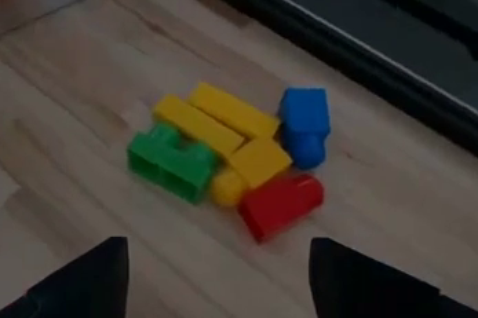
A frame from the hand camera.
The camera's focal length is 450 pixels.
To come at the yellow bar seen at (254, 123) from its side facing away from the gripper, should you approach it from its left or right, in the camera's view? Right
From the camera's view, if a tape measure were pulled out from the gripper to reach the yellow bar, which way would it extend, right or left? Right
